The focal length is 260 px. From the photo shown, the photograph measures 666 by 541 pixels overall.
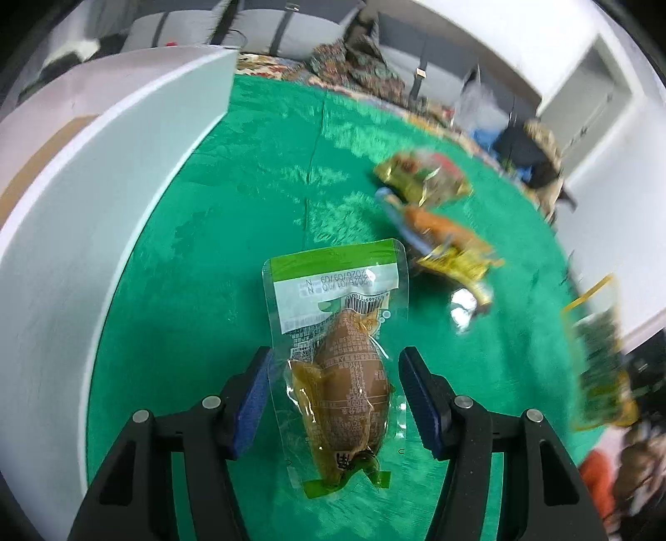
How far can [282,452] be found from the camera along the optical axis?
0.125 metres

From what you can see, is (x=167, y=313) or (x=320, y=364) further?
(x=167, y=313)

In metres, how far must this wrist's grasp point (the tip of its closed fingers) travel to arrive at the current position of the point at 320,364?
0.026

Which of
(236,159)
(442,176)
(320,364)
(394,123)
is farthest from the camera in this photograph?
(394,123)

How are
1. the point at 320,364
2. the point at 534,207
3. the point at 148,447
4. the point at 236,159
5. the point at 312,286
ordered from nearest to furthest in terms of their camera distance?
the point at 148,447 → the point at 320,364 → the point at 312,286 → the point at 236,159 → the point at 534,207

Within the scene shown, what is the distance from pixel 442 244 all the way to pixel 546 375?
26.0cm

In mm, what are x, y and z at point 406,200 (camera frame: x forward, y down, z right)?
(273, -97, 80)

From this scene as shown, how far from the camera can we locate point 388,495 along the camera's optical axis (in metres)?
0.127

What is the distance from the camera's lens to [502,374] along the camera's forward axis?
213mm

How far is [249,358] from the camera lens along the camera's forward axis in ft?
0.485

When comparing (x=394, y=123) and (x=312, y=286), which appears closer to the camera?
(x=312, y=286)

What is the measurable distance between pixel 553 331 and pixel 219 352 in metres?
0.448

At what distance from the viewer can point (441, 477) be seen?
14.2 centimetres

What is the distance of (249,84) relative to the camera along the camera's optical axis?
1.178 ft

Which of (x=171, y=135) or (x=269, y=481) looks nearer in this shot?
(x=269, y=481)

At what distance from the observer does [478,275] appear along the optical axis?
0.708ft

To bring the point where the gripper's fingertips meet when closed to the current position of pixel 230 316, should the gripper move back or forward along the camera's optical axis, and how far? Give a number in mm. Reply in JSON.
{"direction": "forward", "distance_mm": 26}

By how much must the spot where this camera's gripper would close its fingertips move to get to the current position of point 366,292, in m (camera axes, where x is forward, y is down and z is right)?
(-0.001, -0.031, 0.015)

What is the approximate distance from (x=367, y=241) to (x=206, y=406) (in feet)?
0.643

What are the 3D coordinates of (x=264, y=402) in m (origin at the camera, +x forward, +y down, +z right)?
(0.091, 0.046, -0.028)

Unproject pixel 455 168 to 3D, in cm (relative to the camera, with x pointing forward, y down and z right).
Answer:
(28.6, -15.3, 15.6)

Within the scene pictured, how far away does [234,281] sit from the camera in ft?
0.555

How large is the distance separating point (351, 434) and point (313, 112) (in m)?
0.438

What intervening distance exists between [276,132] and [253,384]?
12.21 inches

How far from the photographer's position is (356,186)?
0.896 feet

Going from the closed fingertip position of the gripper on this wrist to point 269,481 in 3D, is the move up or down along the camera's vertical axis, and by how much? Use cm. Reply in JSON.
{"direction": "down", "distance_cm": 7.9}
